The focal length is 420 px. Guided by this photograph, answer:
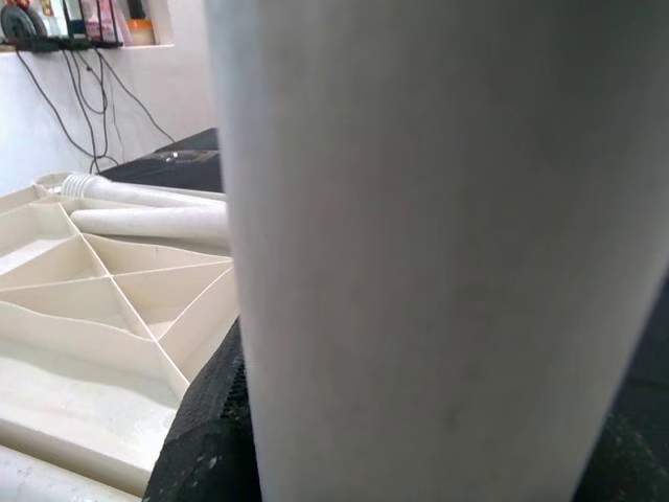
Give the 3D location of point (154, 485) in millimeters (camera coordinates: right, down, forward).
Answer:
(-24, 32, 56)

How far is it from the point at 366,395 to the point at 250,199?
3.0 cm

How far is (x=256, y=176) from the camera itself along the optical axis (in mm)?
51

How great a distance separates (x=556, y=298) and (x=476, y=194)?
17 mm

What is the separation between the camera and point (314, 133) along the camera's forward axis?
0.151ft

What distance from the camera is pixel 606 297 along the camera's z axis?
0.172 feet

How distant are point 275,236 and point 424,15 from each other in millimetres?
29

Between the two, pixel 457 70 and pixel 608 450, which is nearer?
pixel 457 70

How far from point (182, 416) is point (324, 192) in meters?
0.040

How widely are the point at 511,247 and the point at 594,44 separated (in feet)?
0.069

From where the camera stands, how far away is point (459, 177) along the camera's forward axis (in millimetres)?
45

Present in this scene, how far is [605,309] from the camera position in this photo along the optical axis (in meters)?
0.053

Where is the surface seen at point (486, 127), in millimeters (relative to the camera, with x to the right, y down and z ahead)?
(15, -12, 43)

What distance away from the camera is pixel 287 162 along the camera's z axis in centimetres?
4.8

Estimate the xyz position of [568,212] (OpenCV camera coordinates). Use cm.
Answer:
(2.5, -0.4, 4.6)

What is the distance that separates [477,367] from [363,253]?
0.020 m

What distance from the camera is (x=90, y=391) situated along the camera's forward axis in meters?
0.155

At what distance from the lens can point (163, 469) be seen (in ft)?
0.187

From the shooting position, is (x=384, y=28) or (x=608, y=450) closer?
(x=384, y=28)

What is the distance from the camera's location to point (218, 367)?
6.8 centimetres
